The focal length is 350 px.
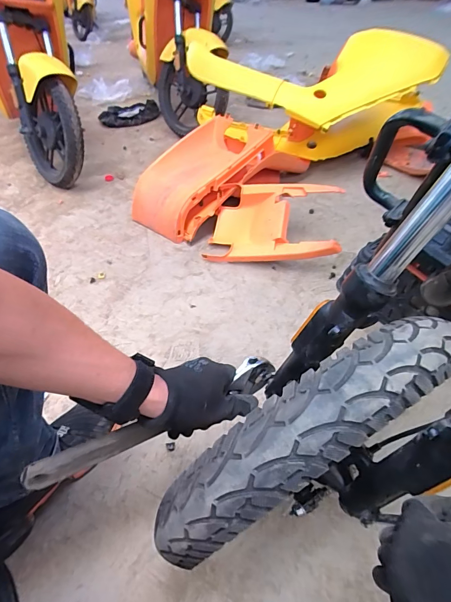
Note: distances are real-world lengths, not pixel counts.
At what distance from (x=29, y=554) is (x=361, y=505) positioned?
476 mm

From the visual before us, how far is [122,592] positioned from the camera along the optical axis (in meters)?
0.473

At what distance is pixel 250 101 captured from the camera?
1.908 m

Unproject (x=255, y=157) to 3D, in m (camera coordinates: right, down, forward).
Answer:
(0.096, -0.453, 1.105)

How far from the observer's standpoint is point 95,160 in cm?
163.1

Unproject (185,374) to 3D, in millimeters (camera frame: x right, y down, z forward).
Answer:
(-44, 80, 381)

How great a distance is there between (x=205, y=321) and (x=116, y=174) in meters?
0.909

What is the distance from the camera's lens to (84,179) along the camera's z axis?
4.559 ft

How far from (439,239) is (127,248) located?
2.659 ft

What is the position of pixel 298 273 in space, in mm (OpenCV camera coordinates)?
(195, -72, 932)

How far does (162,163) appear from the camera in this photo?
1.135m

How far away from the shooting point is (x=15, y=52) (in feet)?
3.958

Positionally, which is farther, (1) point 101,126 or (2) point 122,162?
(1) point 101,126

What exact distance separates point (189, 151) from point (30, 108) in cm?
58.9

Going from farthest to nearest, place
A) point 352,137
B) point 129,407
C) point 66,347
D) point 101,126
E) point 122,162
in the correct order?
point 101,126 > point 122,162 > point 352,137 > point 129,407 > point 66,347

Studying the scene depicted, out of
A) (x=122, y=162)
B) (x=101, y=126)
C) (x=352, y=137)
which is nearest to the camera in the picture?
(x=352, y=137)

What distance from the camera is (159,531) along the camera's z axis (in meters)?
0.296

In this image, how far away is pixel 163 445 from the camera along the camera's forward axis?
61.2cm

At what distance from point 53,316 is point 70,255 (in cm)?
86.2

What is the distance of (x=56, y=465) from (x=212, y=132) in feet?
3.752

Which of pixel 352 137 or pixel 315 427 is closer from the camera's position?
pixel 315 427

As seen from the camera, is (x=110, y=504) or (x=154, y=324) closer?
(x=110, y=504)

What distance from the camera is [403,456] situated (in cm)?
32.1
